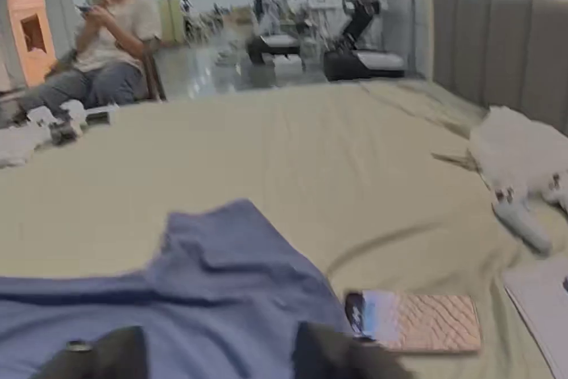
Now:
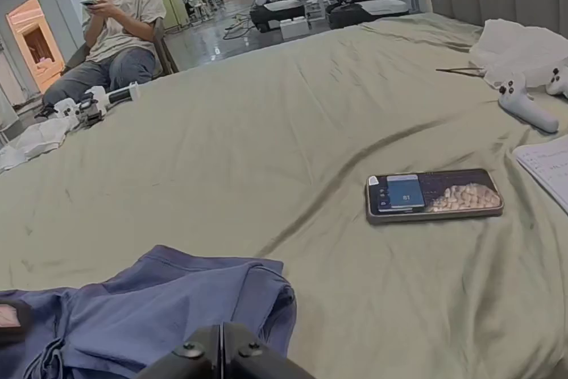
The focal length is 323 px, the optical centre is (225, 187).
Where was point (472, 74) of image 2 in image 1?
[468, 166]
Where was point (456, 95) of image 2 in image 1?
[450, 193]
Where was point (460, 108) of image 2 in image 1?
[453, 211]
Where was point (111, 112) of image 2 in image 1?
[85, 133]
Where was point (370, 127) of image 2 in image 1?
[354, 221]
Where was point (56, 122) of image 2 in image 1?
[27, 132]
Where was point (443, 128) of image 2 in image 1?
[432, 235]
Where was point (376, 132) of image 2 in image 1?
[360, 229]
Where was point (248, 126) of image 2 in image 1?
[223, 192]
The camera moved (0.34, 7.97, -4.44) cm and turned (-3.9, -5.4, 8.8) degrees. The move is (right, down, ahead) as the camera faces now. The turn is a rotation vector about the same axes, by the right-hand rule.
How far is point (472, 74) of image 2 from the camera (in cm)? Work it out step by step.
Match in image 1: (468, 166)
Lens distortion: too large to triangulate
Depth by eye ≈ 49.8 cm
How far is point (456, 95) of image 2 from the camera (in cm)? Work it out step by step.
Match in image 1: (450, 193)
Lens distortion: too large to triangulate
Depth by eye ≈ 45.4 cm
